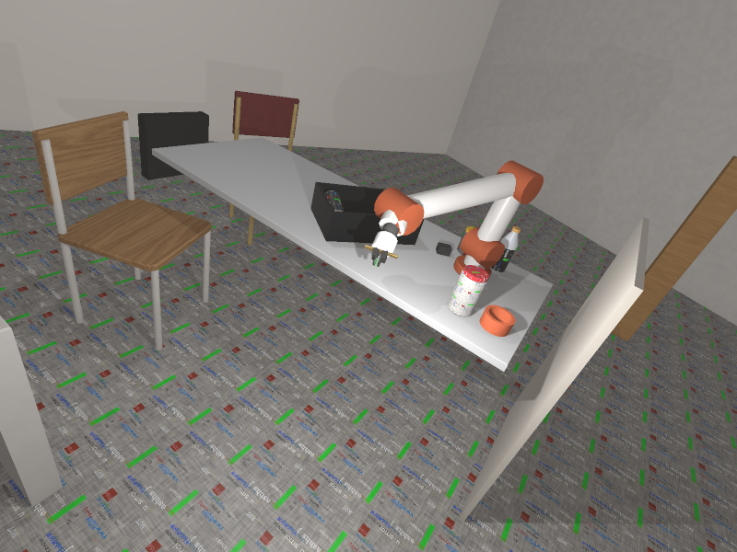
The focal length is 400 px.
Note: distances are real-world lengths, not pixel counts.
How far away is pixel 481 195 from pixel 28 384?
135.3 cm

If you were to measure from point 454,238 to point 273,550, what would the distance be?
4.395ft

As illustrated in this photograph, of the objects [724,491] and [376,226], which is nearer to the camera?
[376,226]

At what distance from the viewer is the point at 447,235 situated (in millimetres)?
1791

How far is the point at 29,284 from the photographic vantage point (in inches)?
74.39

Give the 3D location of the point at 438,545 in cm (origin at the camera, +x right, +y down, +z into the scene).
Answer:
(24.0, 93.2, 138.2)

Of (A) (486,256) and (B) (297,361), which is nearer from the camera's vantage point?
(A) (486,256)

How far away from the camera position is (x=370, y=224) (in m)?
1.501

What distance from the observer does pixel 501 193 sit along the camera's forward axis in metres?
1.325

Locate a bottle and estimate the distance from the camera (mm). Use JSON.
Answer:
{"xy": [508, 251], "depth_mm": 1536}

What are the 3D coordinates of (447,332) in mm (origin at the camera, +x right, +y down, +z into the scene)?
(242, 174, 1229)

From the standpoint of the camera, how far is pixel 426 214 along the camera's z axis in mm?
1270

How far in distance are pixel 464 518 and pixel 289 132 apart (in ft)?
7.972

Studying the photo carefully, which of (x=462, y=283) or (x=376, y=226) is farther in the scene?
(x=376, y=226)

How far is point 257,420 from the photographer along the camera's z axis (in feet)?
5.250

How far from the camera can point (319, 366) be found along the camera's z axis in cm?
191.4

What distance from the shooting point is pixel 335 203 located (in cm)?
154.3

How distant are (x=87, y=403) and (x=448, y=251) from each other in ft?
4.883

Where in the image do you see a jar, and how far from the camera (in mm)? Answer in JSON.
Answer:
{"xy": [468, 290], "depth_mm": 1234}
